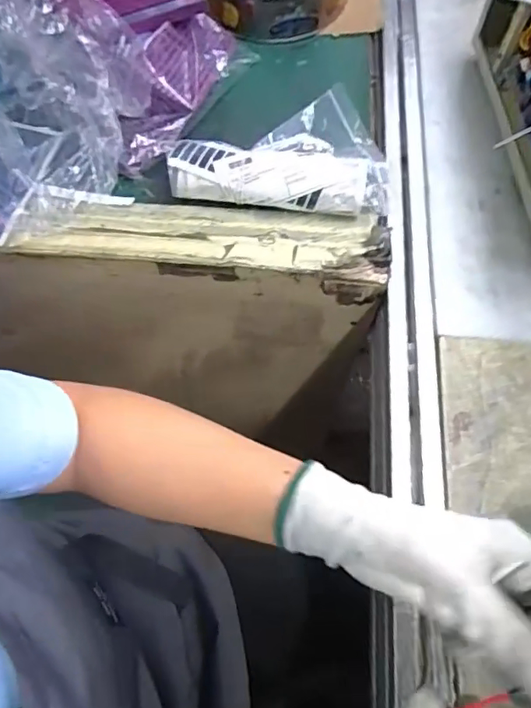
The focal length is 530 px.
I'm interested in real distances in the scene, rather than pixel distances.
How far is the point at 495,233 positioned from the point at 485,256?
0.033 metres

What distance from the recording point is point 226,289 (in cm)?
53.2

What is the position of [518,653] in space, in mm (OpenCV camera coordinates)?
(115, 137, 236)

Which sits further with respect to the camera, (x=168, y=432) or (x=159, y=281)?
(x=159, y=281)

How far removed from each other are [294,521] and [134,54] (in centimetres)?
48.5

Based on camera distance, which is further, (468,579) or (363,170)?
(363,170)

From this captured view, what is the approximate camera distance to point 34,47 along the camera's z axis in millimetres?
527

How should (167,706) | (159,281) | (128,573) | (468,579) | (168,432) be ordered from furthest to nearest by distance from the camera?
(159,281)
(128,573)
(167,706)
(168,432)
(468,579)

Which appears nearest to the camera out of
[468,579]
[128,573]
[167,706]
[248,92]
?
[468,579]

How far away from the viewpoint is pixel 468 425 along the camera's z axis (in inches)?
17.27

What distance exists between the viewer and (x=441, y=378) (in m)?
0.465

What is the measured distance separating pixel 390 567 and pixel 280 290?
31.6 centimetres

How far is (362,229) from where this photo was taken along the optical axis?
527 mm

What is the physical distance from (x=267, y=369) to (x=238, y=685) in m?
0.341

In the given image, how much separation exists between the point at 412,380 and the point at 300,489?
0.213 m

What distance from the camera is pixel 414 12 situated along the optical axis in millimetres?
765

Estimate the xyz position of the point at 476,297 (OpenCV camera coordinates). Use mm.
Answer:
(194, -50, 512)

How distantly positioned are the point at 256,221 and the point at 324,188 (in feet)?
0.230

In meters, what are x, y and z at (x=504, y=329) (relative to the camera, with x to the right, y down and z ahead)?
(0.212, -0.019, 0.493)

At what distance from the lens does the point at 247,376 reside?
660 millimetres

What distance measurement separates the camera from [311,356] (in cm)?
61.6

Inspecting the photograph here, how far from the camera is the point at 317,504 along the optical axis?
0.287m

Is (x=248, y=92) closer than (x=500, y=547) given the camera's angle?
No
